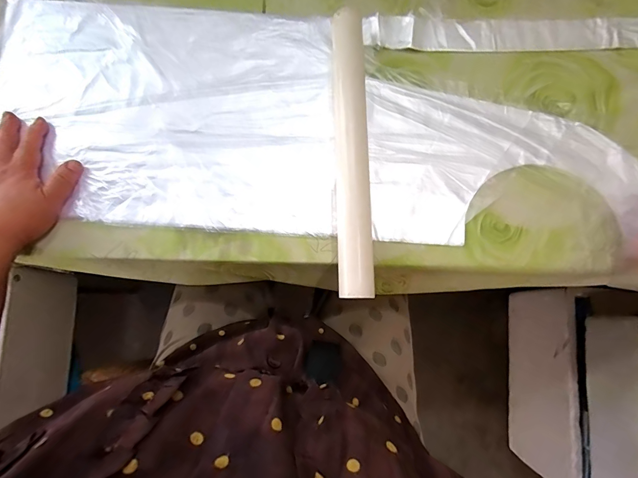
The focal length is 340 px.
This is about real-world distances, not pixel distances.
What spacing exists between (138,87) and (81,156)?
0.116 meters

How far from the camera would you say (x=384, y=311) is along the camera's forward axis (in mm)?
490

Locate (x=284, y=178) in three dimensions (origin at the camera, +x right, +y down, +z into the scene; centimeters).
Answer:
(-4.2, -7.6, 42.7)

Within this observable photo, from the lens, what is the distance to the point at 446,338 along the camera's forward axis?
944mm

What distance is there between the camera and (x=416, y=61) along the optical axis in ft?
1.475

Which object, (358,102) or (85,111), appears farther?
(85,111)

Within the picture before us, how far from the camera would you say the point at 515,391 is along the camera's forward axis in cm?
92.2

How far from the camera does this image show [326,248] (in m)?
0.408

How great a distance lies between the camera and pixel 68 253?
41.8 cm

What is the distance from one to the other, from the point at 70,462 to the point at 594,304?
893mm

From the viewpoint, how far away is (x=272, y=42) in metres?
0.460

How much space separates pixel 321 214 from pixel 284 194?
0.054 metres

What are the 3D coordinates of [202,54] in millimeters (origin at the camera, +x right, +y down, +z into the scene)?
(-154, -246, 455)

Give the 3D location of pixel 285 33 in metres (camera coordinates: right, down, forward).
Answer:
(-0.045, -0.281, 0.464)

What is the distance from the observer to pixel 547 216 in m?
0.399

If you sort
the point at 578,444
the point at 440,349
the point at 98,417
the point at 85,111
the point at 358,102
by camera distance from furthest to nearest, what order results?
the point at 440,349, the point at 578,444, the point at 85,111, the point at 358,102, the point at 98,417

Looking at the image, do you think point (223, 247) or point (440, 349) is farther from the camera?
point (440, 349)

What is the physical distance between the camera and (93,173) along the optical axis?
435 mm

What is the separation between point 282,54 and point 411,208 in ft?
0.889

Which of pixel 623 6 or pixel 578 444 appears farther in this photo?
pixel 578 444

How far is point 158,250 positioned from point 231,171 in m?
0.131

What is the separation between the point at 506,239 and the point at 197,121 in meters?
0.414

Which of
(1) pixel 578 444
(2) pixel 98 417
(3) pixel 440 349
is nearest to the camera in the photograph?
(2) pixel 98 417
